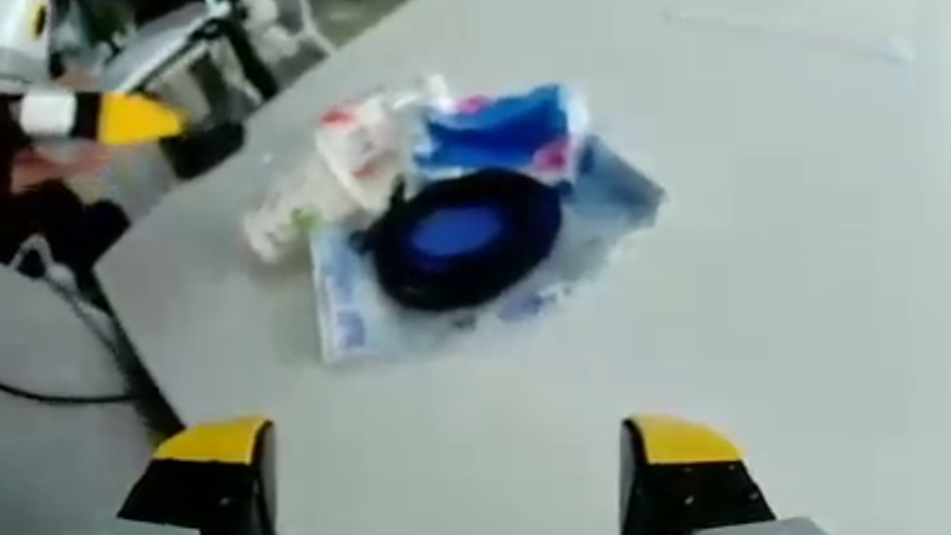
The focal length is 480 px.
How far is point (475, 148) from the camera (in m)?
0.34
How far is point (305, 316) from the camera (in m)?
0.30
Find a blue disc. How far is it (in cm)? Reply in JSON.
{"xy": [450, 233], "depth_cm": 29.3}
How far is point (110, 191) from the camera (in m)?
1.41
